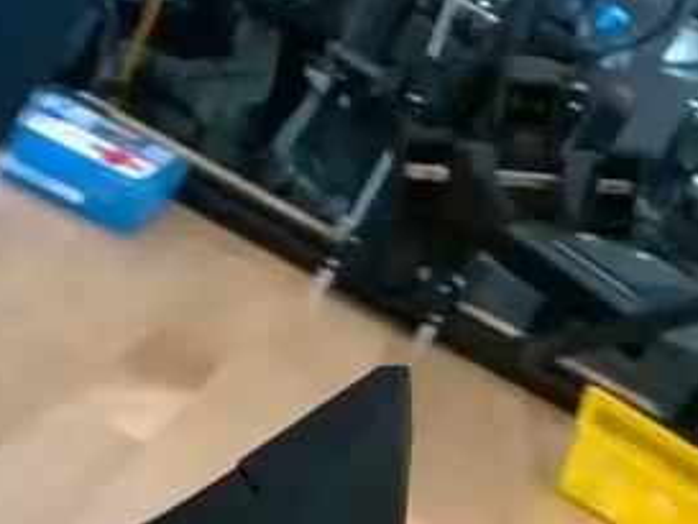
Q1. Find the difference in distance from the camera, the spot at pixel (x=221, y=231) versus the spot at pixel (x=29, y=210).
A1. 8.9 centimeters

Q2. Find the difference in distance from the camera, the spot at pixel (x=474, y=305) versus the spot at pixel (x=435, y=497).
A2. 23.6 centimeters

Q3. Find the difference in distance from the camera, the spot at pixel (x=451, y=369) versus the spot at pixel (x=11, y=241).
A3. 7.8 centimeters

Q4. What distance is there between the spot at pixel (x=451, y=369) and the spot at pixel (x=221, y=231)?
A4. 19.4 centimeters

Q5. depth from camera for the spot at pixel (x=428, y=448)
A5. 46.7 centimeters

